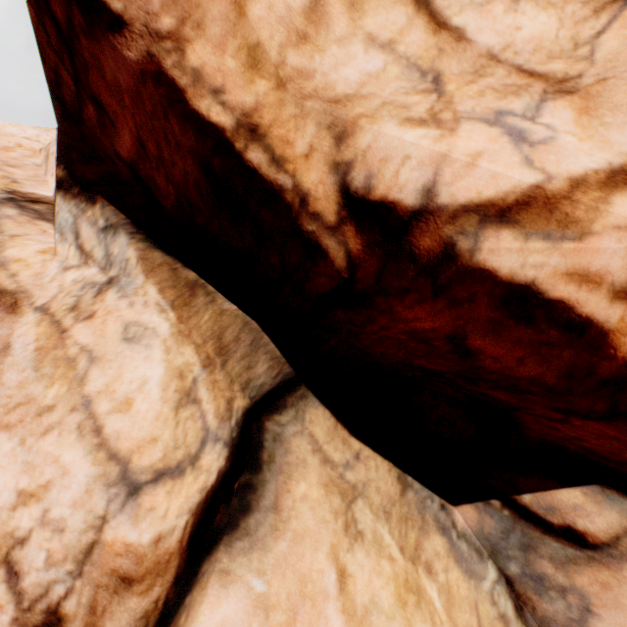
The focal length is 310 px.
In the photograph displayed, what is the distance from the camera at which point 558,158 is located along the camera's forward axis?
2.59 meters

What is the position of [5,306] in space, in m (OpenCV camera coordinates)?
(-3.52, -0.08, 3.58)

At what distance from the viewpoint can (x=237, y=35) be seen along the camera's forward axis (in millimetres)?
2809

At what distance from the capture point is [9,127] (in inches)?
776

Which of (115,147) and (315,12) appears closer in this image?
(315,12)

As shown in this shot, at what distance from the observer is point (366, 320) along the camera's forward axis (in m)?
3.72

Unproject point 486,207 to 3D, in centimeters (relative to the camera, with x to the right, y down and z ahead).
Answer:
(143, -88, 260)

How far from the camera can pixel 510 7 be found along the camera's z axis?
11.0 feet

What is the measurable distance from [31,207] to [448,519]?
25.7 ft

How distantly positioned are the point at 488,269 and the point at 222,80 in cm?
295

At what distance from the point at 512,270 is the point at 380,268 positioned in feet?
3.63

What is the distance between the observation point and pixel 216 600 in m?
3.03

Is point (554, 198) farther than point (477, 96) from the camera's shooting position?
No

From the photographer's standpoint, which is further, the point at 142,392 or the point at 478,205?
the point at 142,392

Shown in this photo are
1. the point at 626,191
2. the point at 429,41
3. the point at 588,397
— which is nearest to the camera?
the point at 626,191

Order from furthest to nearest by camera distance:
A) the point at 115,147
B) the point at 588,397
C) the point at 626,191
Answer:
the point at 115,147 → the point at 588,397 → the point at 626,191

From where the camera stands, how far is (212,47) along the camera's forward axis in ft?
9.30

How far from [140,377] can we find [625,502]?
17.4 ft

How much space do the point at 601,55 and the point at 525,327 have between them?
10.0 feet

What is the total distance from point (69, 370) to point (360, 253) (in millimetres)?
3157

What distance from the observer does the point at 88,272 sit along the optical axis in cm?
397

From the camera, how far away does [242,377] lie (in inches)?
167

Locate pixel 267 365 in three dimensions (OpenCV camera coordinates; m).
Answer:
(-0.63, 0.73, 4.35)
